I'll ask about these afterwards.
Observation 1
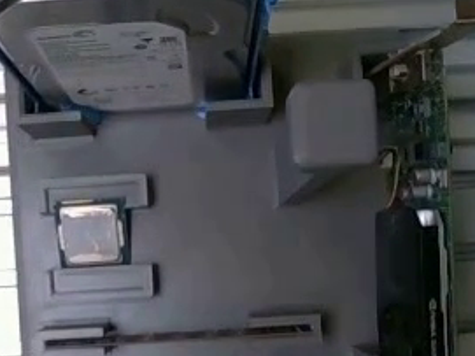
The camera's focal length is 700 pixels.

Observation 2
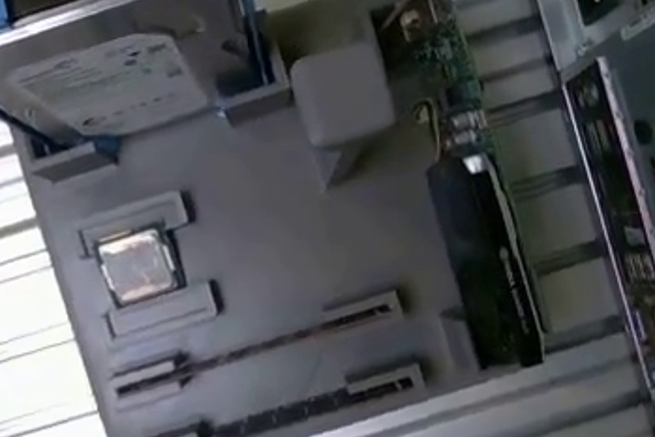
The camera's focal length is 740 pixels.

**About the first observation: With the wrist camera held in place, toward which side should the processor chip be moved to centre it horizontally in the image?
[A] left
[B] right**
[B]

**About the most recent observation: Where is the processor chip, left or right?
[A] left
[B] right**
[A]

